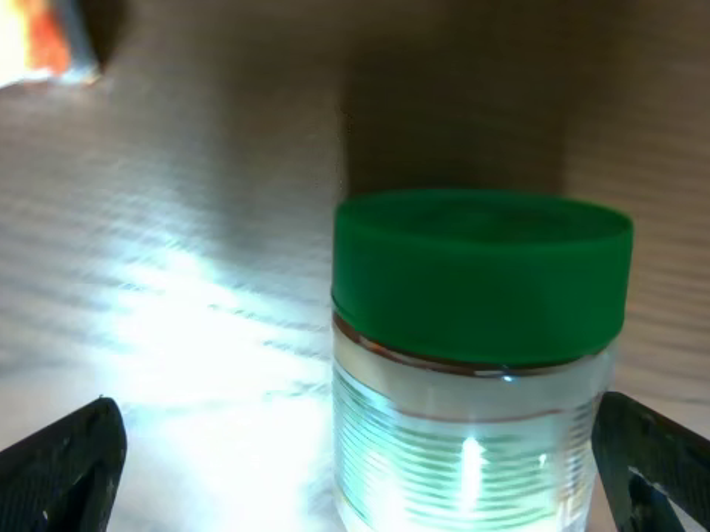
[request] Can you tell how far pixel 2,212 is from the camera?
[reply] 13.4 cm
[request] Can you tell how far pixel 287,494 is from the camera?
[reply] 17.3 cm
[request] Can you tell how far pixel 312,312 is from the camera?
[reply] 15.2 cm
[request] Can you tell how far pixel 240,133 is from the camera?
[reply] 13.3 cm
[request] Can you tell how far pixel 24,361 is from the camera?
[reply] 14.9 cm
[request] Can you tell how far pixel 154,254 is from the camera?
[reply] 14.2 cm
